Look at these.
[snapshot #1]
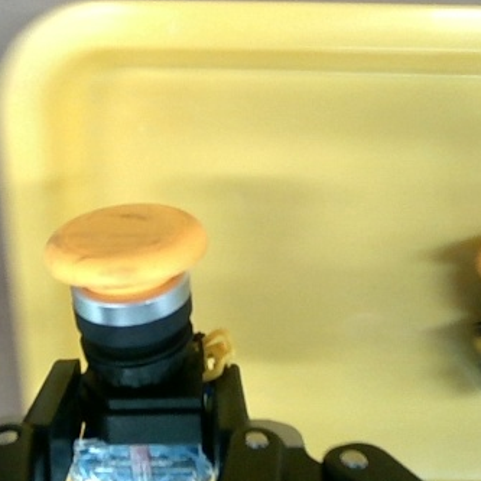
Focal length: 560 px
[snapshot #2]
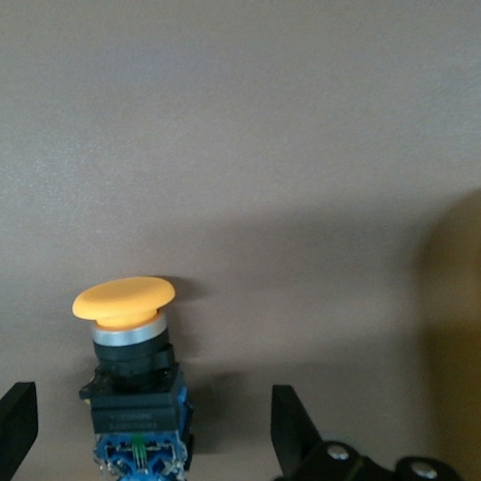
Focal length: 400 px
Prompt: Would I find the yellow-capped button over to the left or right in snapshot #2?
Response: left

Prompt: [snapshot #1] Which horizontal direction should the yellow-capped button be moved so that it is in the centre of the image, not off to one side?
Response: right

